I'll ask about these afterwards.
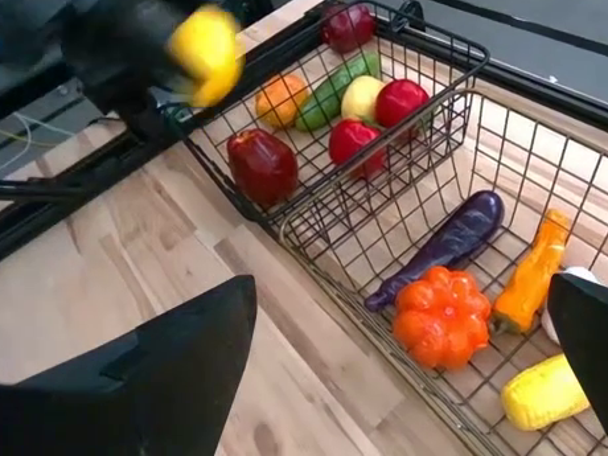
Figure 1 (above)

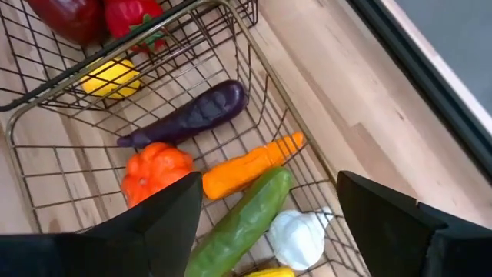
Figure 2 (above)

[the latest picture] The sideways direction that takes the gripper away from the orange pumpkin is right.
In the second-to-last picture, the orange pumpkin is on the right.
